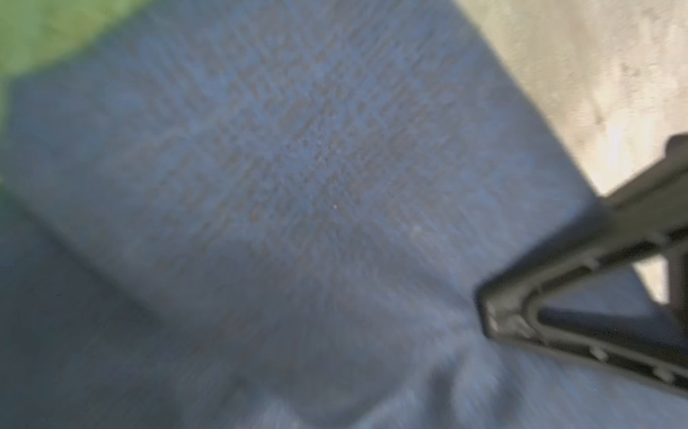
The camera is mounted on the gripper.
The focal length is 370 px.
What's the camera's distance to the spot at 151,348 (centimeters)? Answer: Depth: 10.3 centimeters.
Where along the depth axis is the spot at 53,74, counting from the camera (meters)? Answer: 0.098 meters.
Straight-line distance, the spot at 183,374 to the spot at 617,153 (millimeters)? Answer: About 233 millimeters.
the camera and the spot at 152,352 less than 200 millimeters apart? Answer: Yep.
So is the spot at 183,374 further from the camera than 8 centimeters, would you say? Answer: Yep.
